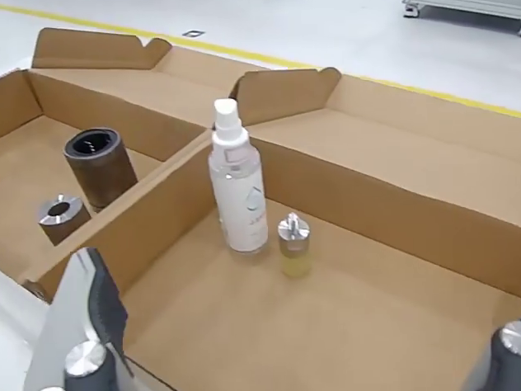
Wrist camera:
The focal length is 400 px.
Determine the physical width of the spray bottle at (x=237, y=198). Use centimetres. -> 3.9cm
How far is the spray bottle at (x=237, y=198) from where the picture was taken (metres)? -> 0.313m
